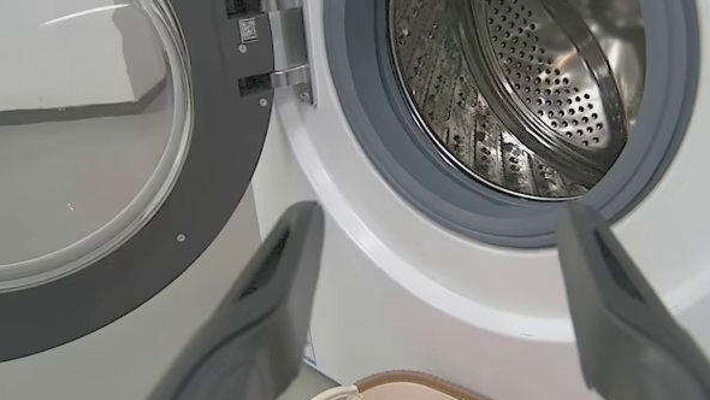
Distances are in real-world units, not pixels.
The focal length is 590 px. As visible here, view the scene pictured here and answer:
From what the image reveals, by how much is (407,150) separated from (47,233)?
1.069 feet

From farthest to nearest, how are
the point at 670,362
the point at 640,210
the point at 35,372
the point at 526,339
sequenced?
the point at 35,372 → the point at 526,339 → the point at 640,210 → the point at 670,362

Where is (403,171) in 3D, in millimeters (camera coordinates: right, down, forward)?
(46, -28, 574)

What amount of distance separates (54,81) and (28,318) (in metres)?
0.208

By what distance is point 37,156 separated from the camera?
19.52 inches

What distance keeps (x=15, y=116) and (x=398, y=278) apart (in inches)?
14.14

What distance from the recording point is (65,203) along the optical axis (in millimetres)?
521

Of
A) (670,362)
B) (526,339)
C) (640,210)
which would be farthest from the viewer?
(526,339)

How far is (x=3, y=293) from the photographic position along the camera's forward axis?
52.0 cm

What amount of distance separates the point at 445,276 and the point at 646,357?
1.686 ft

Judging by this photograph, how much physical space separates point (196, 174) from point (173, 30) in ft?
0.434

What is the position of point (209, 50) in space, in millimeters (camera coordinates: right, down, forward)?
(-130, -135, 541)

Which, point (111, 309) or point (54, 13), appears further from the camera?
point (111, 309)

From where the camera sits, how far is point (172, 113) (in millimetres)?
538

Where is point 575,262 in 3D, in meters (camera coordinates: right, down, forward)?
(0.036, 0.010, 0.094)

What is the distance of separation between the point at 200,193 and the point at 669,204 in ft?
1.351

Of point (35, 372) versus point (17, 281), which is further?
point (35, 372)

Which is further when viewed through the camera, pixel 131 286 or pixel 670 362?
pixel 131 286

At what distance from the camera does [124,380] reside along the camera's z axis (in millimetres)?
857

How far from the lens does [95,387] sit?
85.0 cm

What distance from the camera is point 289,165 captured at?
666 millimetres

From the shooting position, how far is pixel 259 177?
71.0cm

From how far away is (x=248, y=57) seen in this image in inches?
22.26
